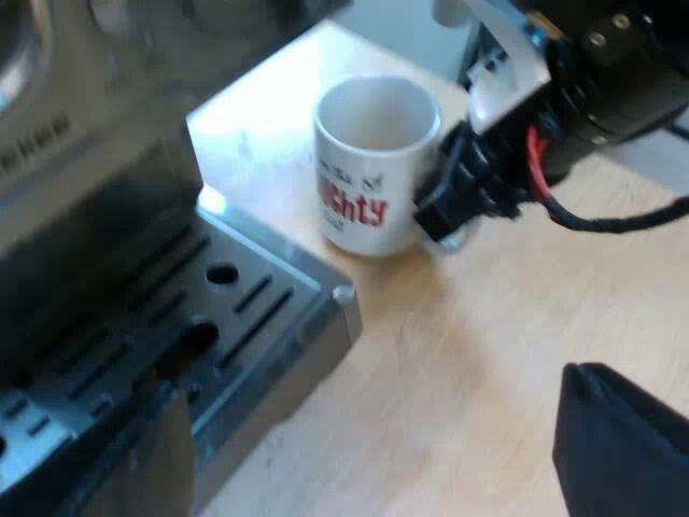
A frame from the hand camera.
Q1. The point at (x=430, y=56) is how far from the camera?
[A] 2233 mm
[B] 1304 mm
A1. B

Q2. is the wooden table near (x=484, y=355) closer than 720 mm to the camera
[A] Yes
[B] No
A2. A

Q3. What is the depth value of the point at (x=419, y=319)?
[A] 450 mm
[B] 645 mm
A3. A

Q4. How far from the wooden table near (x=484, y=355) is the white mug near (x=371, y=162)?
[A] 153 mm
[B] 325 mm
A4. A

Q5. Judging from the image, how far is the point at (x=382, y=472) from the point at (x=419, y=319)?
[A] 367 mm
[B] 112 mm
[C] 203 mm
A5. B

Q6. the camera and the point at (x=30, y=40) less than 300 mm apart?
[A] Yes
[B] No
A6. A

